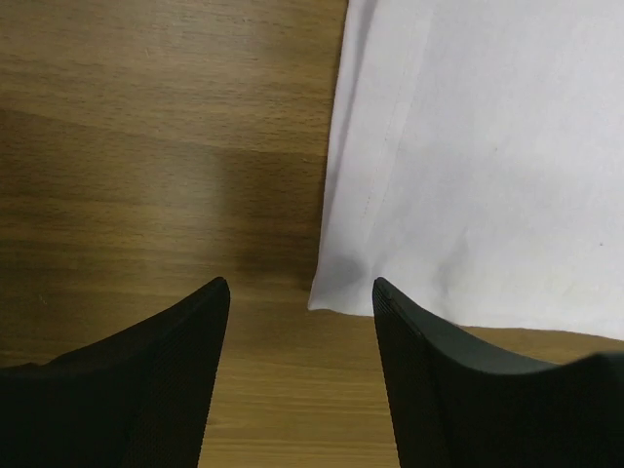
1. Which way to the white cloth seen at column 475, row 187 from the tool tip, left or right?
right
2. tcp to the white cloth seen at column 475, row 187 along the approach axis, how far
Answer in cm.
2.9
